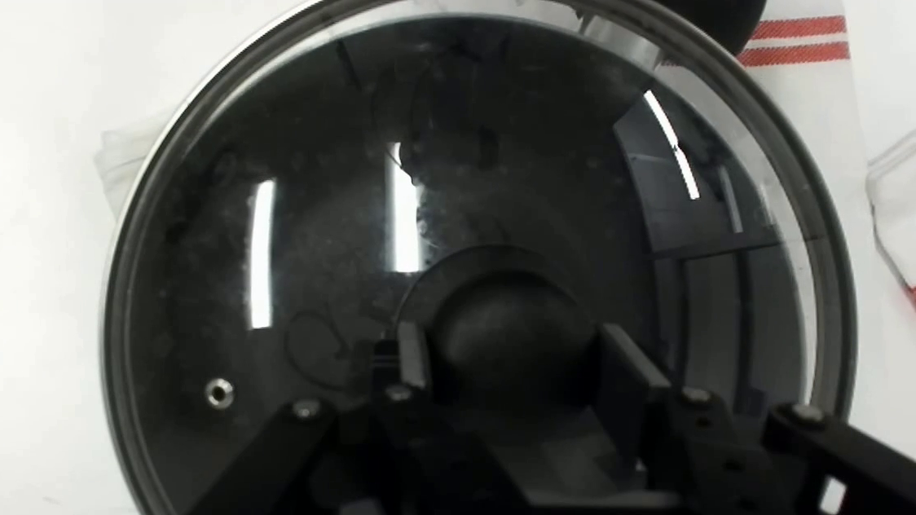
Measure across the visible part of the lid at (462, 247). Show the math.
Actual size ~ 24.4 cm
Endpoints: (108, 278), (834, 216)
Size in the image = sqrt((834 - 108)**2 + (278 - 216)**2) = 729 px
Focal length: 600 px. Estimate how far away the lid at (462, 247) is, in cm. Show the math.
Distance = focal length * actual size / size in the image = 600 * 24.4 / 729 = 20.1 cm
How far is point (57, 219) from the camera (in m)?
0.308
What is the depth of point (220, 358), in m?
0.208
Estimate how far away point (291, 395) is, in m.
0.207
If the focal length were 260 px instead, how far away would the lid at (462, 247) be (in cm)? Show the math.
Distance = focal length * actual size / size in the image = 260 * 24.4 / 729 = 8.7 cm
